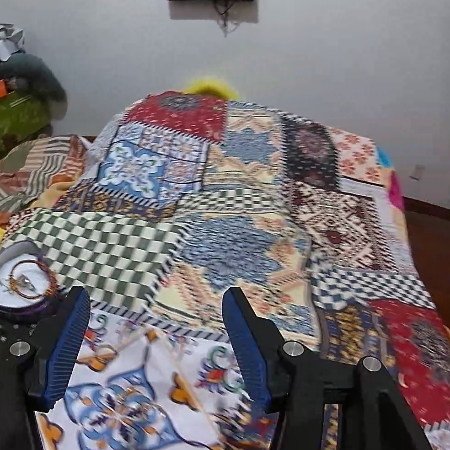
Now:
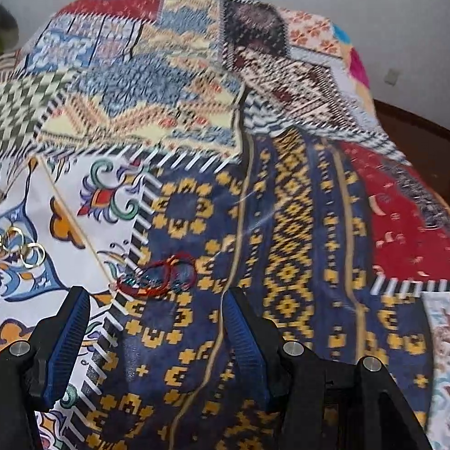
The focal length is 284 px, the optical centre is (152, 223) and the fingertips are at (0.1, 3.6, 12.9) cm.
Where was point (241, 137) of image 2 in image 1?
[317, 320]
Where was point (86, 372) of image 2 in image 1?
out of view
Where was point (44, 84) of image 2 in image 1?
[145, 239]
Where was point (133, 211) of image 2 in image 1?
[240, 386]
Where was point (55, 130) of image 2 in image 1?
[168, 302]
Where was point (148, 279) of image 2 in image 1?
[248, 435]
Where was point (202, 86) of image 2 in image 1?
[281, 251]
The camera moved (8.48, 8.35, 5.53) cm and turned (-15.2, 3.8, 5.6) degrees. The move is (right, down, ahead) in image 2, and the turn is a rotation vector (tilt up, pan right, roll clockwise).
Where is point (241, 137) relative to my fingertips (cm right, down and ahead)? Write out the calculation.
Match in image 1: (317, 320)
Lens distortion: too large to triangulate
Estimated depth ≈ 20.7 cm
Right of the camera ≈ 7.0 cm
Down from the camera ≈ -6.7 cm
Offset = (right, down, depth) − fingertips = (7.0, -6.7, 20.7) − (0.1, 3.6, 12.9) = (6.9, -10.3, 7.8) cm
Would the fingertips close on that exact spot? no
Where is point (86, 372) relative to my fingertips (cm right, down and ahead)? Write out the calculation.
Match in image 1: out of view, so can't triangulate
Estimated depth ≈ 14.0 cm
Right of the camera ≈ -3.7 cm
Down from the camera ≈ 8.4 cm
Offset = (right, down, depth) − fingertips = (-3.7, 8.4, 14.0) − (0.1, 3.6, 12.9) = (-3.8, 4.8, 1.1) cm
Would the fingertips close on that exact spot? no
